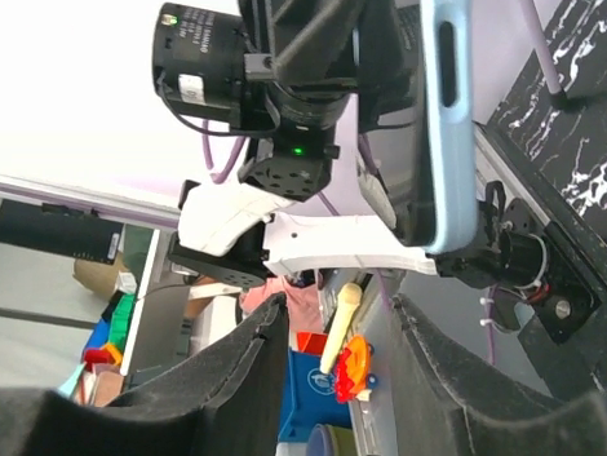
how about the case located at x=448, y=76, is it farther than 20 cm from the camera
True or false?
False.
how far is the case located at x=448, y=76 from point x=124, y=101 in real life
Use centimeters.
68.9 cm.
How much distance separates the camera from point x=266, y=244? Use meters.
0.577 m.
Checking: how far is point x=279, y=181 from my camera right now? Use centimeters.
39.8 cm.
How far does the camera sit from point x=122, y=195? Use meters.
0.819 m.
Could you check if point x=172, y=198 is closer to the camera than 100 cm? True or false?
True.
